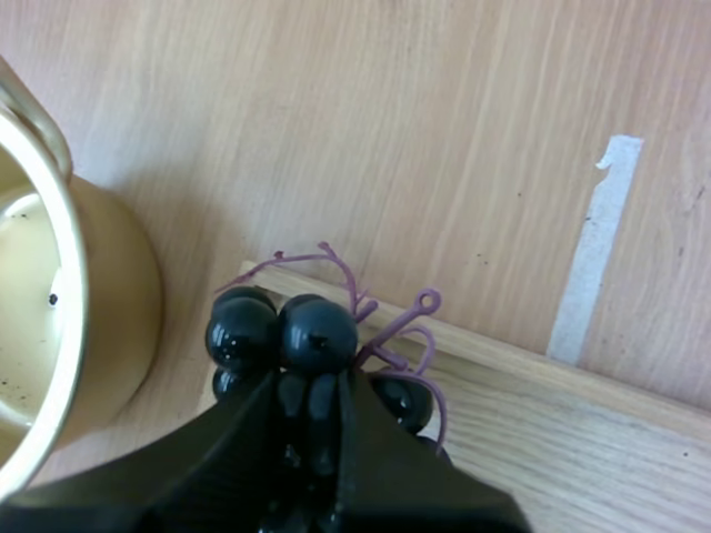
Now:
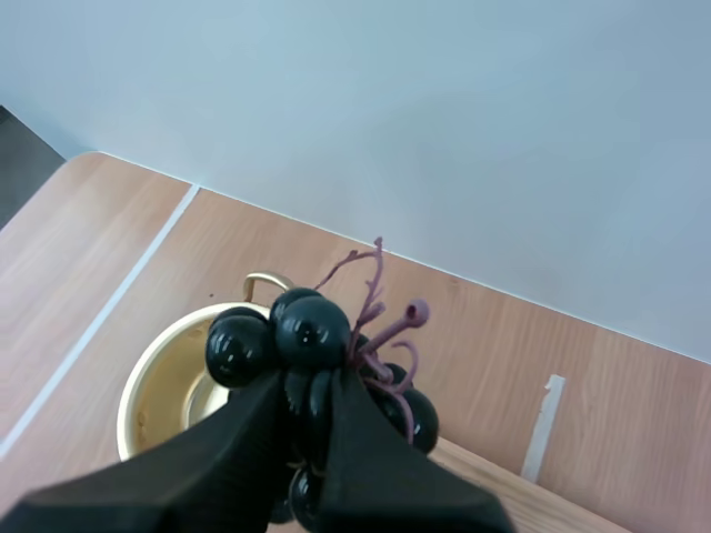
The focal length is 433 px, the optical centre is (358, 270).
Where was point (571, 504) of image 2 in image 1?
[663, 406]
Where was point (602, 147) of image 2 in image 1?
out of view
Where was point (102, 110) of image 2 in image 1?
out of view
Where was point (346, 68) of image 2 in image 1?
out of view
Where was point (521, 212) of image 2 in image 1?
out of view
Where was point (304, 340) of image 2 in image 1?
moved
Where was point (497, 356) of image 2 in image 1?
[491, 118]
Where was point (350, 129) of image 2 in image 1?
out of view
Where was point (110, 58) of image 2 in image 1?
out of view
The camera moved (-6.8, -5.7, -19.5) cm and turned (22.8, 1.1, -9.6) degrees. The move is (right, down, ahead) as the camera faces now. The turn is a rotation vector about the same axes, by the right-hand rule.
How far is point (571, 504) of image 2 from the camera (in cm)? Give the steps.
Same point in image 1: (663, 406)
Lens distortion: small
Corrected for the turn = (663, 406) rotated by (-22.8, -1.1, 9.6) degrees = (683, 701)
Parallax in y = 701 - 504 = 197 px
Pixels from centre = 701 - 270 = 431 px
Depth = (focal length * move down - pixels from centre * move ahead) / parallax = (433 * (-5.7) - 431 * (-19.5)) / 197 = (-2468.1 - (-8404.5)) / 197 = 5936.4 / 197 = 30.1 cm
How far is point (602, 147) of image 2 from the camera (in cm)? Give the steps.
Same point in image 1: out of view, so can't triangulate
Estimated depth ≈ 22.1 cm
